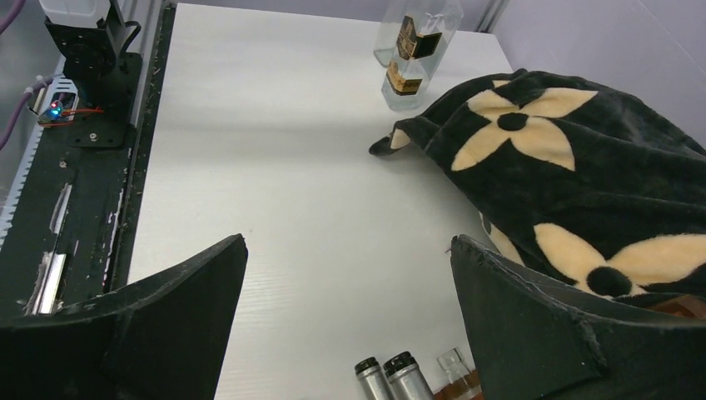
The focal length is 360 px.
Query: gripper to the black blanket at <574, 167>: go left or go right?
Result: Right
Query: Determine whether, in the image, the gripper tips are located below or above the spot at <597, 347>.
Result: Above
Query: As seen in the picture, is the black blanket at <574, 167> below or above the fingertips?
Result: Above
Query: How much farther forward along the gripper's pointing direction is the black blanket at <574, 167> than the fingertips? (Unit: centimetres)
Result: Around 17.2 cm
